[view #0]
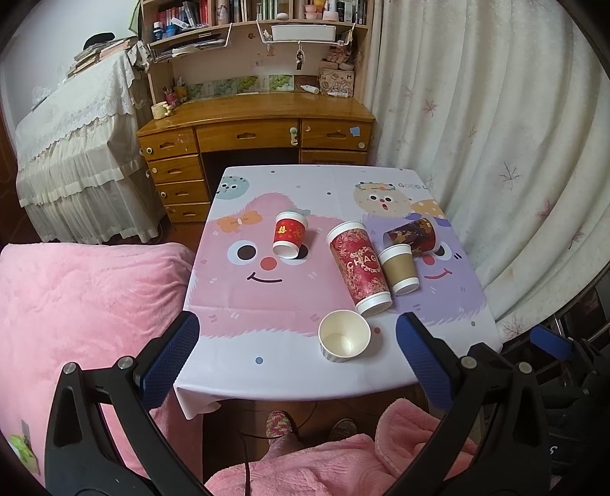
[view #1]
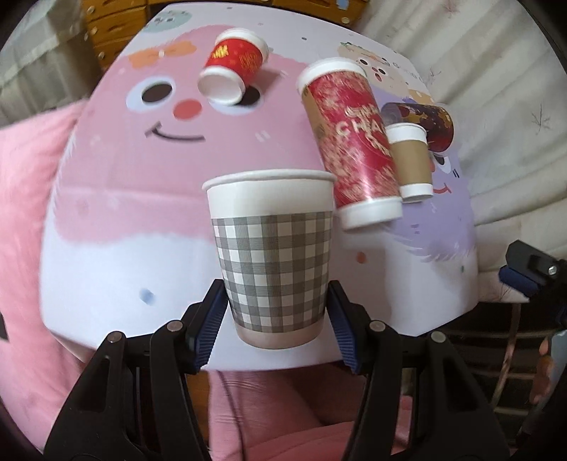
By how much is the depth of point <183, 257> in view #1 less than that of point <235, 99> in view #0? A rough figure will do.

45 inches

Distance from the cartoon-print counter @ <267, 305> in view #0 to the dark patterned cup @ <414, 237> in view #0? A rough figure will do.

16 inches

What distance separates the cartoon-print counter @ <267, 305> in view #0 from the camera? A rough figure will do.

20 inches

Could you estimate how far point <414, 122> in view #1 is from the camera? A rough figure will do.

11 inches

